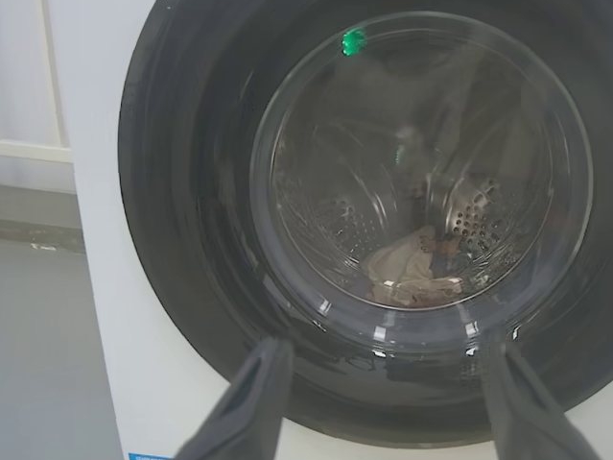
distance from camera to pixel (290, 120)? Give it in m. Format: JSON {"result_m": 0.396}
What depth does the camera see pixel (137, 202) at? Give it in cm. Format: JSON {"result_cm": 38.5}
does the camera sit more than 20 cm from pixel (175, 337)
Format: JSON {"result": true}
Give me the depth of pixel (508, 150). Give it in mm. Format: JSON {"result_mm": 379}
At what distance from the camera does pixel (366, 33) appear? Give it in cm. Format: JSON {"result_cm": 35.1}
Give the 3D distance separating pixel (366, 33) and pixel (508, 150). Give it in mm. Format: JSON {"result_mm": 150}
